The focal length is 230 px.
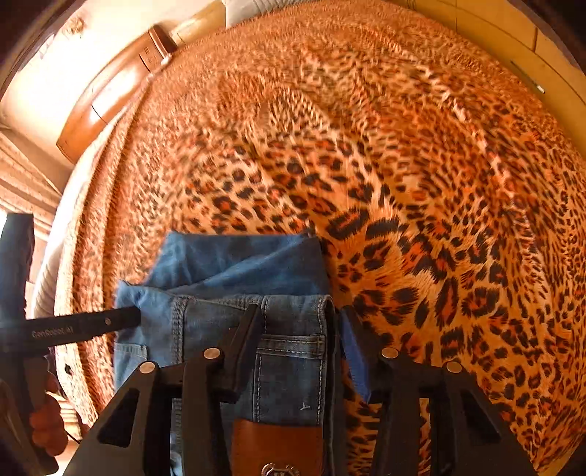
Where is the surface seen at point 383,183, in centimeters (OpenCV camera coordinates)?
(7.1, -5.6, 17.4)

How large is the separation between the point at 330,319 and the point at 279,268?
0.05m

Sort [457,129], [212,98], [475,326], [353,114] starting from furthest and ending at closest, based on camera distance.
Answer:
[212,98]
[353,114]
[457,129]
[475,326]

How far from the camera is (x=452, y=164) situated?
6.24 inches

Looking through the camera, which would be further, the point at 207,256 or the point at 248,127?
the point at 248,127

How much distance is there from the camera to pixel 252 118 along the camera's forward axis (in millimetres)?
268

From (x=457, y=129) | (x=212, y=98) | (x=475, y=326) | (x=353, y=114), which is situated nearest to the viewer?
(x=475, y=326)

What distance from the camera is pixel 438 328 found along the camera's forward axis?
126 mm

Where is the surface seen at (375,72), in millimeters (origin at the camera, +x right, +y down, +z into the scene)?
(108, -250, 227)

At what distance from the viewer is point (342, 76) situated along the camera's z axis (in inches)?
9.60

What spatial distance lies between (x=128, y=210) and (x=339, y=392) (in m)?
0.40

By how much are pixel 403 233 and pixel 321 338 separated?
98 millimetres

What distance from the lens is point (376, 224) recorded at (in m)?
0.17

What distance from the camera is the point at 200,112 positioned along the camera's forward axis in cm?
32.2

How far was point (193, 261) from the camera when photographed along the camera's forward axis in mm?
181

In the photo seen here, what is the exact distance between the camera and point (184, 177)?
27.4 cm

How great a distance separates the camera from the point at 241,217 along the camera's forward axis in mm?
216

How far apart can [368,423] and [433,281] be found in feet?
0.36

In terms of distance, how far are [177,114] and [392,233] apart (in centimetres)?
46.7

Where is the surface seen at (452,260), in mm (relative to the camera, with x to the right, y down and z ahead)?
(114, 7, 138)

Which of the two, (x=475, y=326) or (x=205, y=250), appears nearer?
(x=475, y=326)

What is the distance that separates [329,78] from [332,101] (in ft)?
0.21

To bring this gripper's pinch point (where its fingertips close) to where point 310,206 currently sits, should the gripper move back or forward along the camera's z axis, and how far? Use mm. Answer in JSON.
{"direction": "forward", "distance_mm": 63}

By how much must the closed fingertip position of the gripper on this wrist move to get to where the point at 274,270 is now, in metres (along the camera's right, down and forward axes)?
(-0.018, -0.023, 0.028)

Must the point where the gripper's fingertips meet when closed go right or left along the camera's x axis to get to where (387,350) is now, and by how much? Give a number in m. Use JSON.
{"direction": "right", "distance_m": 0.034}

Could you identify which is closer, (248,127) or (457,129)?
(457,129)

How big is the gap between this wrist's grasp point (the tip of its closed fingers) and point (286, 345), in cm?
2.1
